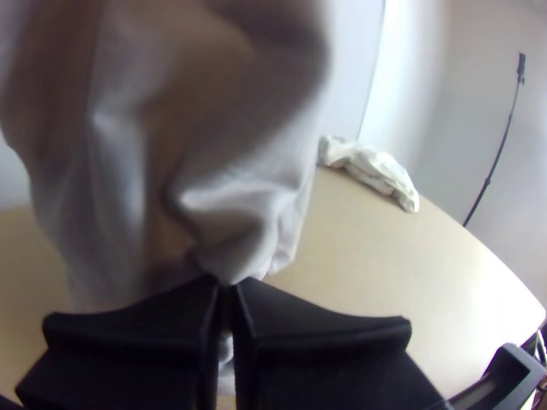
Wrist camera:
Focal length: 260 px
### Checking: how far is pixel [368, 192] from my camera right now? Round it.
52 cm

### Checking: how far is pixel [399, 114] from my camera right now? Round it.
116 cm

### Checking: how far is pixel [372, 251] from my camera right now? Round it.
37 cm

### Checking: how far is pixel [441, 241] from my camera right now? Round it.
43 cm

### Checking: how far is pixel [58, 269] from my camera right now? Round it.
23 cm

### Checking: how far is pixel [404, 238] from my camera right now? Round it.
41 cm

